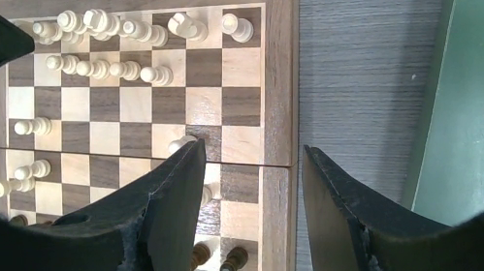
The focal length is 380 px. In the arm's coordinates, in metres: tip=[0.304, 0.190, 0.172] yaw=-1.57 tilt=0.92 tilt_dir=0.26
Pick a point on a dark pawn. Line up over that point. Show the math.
Dark pawn: pixel (236, 259)
Going straight down, the gripper lands at: (317, 134)
Error right in the image ~ -0.053 m
Error up in the image ~ -0.093 m
Image right, in the arm's axes = (cos(yaw), sin(yaw)) = (cos(-1.57), sin(-1.57)) = (0.001, -1.000)
Image up, in the arm's axes = (-sin(yaw), cos(yaw)) = (1.000, 0.001)
Move = error right * image right + error up * image up = -0.053 * (0.001, -1.000) + (-0.093) * (1.000, 0.001) = (-0.093, 0.053) m
Target = tip + move = (0.304, 0.190) + (-0.093, 0.053) = (0.211, 0.243) m
Length of the move = sqrt((-0.093)**2 + 0.053**2) = 0.107 m
Already lined up (within 0.02 m)? 0.107 >= 0.02, so no
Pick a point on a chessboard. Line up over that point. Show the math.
Chessboard: pixel (230, 96)
Going straight down, the gripper lands at: (317, 134)
Error right in the image ~ -0.061 m
Error up in the image ~ 0.028 m
Image right, in the arm's axes = (cos(yaw), sin(yaw)) = (cos(-1.57), sin(-1.57)) = (0.001, -1.000)
Image up, in the arm's axes = (-sin(yaw), cos(yaw)) = (1.000, 0.001)
Move = error right * image right + error up * image up = -0.061 * (0.001, -1.000) + 0.028 * (1.000, 0.001) = (0.028, 0.061) m
Target = tip + move = (0.304, 0.190) + (0.028, 0.061) = (0.332, 0.251) m
Length of the move = sqrt(0.028**2 + 0.061**2) = 0.067 m
Already lined up (within 0.02 m)? 0.067 >= 0.02, so no
